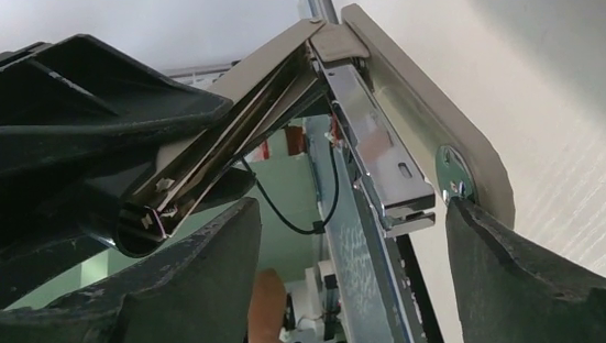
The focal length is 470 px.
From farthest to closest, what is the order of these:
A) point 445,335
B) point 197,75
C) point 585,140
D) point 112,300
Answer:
point 197,75, point 445,335, point 585,140, point 112,300

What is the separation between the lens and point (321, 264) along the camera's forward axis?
3.507ft

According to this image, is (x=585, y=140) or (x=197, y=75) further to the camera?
(x=197, y=75)

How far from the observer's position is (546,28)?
0.561ft

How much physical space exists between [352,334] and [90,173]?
741 mm

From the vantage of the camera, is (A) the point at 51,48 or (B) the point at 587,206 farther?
(A) the point at 51,48

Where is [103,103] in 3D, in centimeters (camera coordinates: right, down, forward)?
(-7.0, -2.4, 17.7)

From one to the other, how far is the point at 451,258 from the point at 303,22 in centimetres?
13.5

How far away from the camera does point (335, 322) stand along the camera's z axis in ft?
3.65

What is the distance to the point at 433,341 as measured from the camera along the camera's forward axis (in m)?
0.39

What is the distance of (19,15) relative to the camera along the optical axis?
812mm

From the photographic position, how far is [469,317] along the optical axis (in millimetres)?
117

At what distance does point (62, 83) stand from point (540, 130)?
0.19m

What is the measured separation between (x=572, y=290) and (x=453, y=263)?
2.40 inches

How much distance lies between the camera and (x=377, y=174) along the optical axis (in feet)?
0.46

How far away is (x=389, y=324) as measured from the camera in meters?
0.52

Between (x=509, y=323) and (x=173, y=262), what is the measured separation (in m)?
0.07

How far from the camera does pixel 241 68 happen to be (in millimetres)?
200

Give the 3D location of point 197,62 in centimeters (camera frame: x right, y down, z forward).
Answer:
(-20.5, -21.7, 95.3)

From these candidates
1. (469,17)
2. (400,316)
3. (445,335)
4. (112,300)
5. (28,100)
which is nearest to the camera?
(112,300)

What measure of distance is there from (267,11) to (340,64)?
732mm

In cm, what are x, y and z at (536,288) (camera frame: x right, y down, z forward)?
(3.9, 2.0, 7.6)

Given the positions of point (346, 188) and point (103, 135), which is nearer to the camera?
point (103, 135)
